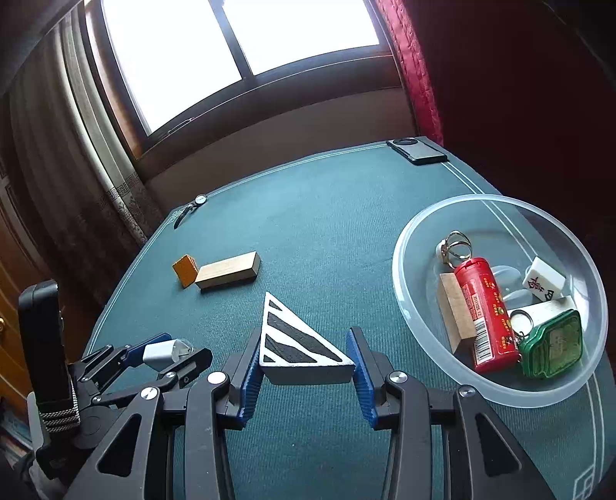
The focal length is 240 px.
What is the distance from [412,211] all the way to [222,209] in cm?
37.7

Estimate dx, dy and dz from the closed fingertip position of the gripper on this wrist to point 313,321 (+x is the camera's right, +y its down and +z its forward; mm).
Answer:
(3, 9, 82)

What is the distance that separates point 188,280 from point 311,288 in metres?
0.193

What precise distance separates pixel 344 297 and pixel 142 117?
1.101 meters

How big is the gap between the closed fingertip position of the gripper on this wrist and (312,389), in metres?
0.067

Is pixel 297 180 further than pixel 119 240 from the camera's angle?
No

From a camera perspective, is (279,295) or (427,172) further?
(427,172)

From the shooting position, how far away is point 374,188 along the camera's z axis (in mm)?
344

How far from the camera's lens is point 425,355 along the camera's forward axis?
0.516 ft

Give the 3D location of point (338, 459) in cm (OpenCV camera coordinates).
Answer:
(2.0, 12.9, 12.3)

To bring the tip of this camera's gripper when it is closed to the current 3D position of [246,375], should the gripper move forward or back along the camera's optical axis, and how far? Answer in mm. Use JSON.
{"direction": "back", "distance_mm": 50}

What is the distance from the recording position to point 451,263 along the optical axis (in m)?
0.198

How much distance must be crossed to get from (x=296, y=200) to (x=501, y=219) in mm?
315

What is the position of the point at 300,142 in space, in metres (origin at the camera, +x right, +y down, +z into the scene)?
(-0.029, -0.400, 0.663)

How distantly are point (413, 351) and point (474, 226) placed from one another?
0.173 metres

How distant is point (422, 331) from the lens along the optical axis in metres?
0.136

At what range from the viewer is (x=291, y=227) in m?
0.329

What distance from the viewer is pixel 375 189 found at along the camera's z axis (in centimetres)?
34.2

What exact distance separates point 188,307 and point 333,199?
0.261 metres

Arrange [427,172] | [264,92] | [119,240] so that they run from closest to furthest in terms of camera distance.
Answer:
[427,172] < [264,92] < [119,240]

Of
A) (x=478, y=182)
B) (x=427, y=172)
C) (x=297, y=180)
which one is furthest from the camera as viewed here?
(x=297, y=180)

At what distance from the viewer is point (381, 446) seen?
122 mm

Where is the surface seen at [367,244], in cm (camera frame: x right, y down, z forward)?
(6.5, -3.0, 26.0)

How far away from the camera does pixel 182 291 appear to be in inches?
12.19

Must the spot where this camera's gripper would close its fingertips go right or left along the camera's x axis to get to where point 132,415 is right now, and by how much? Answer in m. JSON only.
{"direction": "left", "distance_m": 0.057}

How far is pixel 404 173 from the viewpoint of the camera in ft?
1.167
